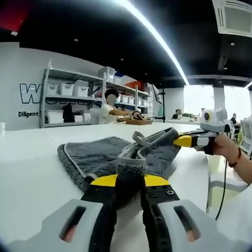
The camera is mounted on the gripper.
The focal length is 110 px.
Query: Estimate depth: the grey towel near <100, 158>.
A) 43 cm B) 24 cm
Result: B
Query: For this image, determine the depth of the spot at <132, 94>.
A) 422 cm B) 140 cm C) 243 cm D) 81 cm
Result: A
Query: Tell me how far into the scene the spot at <54, 190> sits, measured from the camera.
A) 6 cm B) 13 cm
Result: B
Query: closer to camera: the spot at <64, 80> or the spot at <83, 128>?
A) the spot at <83, 128> B) the spot at <64, 80>
Result: A
Query: I need to know which is nearer the camera, the spot at <35, 135> or the spot at <127, 89>.
A) the spot at <127, 89> B) the spot at <35, 135>
Result: B
